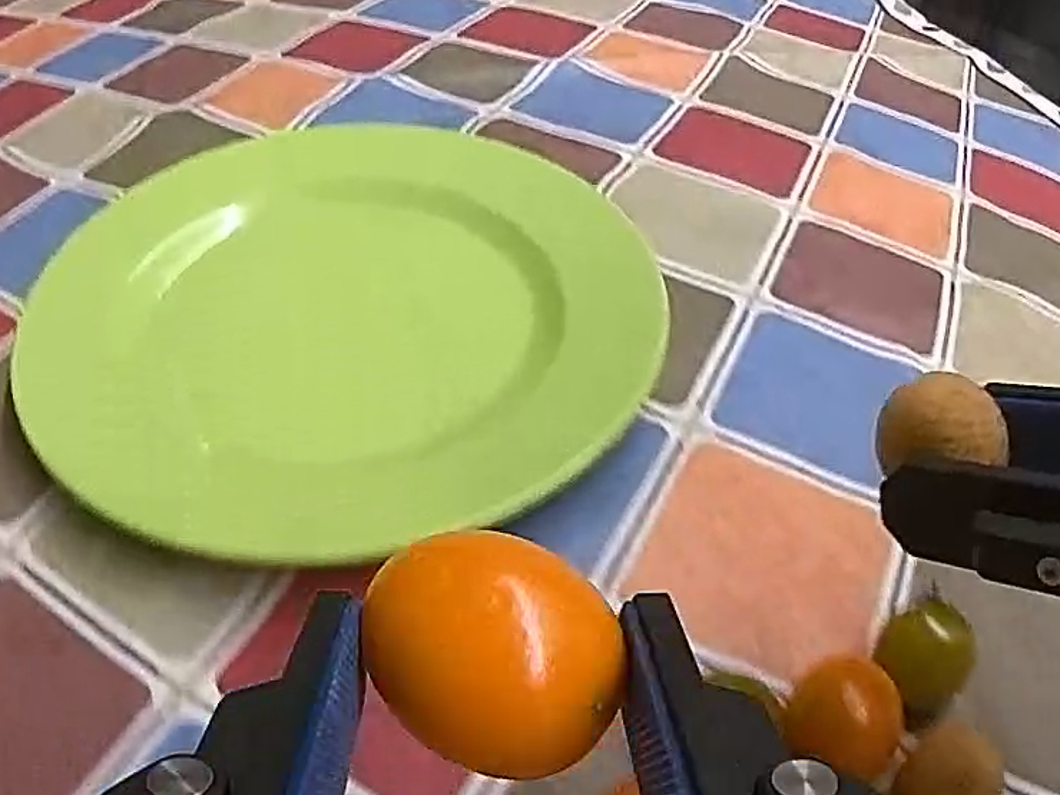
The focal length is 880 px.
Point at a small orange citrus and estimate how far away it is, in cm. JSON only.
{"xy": [496, 651], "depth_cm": 10.4}
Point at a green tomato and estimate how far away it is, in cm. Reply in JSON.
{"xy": [926, 645], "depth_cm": 19.1}
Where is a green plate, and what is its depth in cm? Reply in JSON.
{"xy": [344, 341], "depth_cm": 29.0}
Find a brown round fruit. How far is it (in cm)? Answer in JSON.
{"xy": [941, 411], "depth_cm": 14.4}
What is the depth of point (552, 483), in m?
0.23
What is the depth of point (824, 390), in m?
0.28
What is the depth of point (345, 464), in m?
0.25
